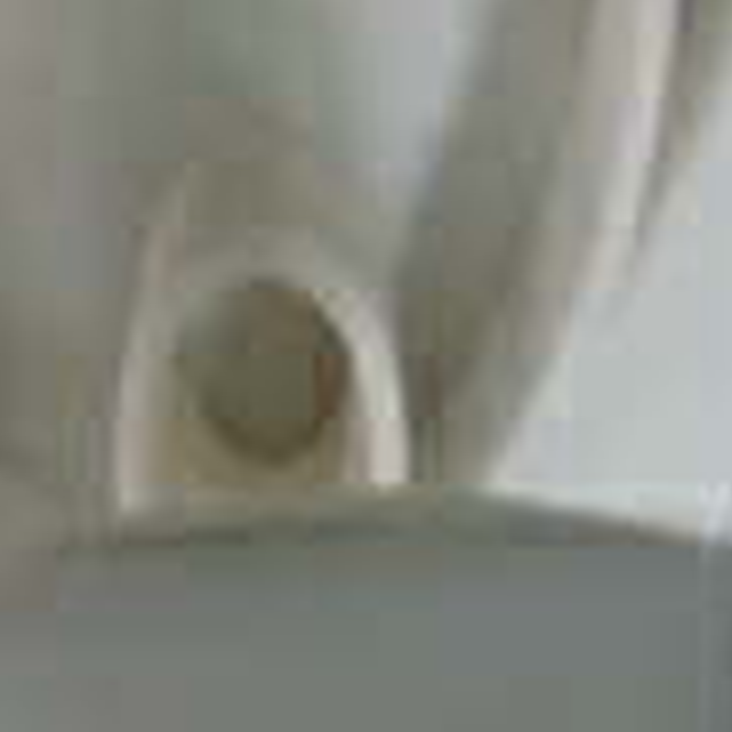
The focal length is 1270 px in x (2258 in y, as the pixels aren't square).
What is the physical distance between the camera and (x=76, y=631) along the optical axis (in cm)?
6.2

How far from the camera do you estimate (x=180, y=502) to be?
15.6cm

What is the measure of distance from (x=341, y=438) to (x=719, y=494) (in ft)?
0.141

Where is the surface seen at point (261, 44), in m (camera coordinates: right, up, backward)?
(-0.012, 0.022, -0.152)

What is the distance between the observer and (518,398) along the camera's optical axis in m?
0.143

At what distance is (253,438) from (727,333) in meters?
0.058

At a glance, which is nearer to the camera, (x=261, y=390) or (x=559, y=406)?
(x=559, y=406)

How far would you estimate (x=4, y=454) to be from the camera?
157 millimetres

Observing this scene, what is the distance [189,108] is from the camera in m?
0.154

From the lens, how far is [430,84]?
0.152 meters

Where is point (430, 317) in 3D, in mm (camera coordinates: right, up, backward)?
(8, 3, -152)

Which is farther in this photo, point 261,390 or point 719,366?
point 261,390

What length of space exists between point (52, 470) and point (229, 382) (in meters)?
0.024

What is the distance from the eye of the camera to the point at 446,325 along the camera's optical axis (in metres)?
0.151

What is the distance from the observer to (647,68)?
0.440 ft

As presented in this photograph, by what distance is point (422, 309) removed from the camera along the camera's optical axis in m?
0.153

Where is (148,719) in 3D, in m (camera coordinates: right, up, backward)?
(-0.011, -0.010, -0.063)

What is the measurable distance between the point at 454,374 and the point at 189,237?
0.105 ft

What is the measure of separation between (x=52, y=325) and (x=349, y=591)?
0.102m
